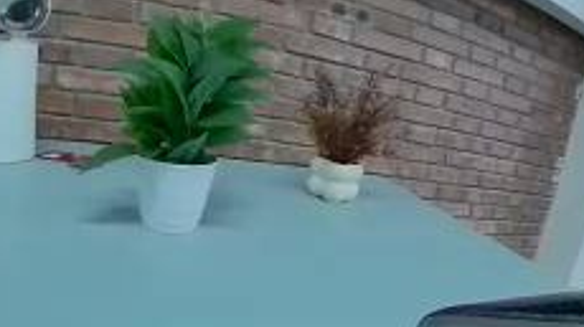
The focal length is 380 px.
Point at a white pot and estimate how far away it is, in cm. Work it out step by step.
Location: (173, 193)
Endpoints: (141, 195), (207, 198)
Apparent span = √((207 - 141)² + (198 - 195)²) = 66 px
Actual span ≈ 8.0 cm
Distance from the camera = focal length × actual span / apparent span = 380 × 8.0 / 66 = 46.1 cm
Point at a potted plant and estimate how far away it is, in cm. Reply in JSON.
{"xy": [189, 95], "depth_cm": 39.3}
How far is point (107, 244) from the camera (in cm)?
39.8
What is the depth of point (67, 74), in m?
0.773
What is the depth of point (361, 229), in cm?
61.6
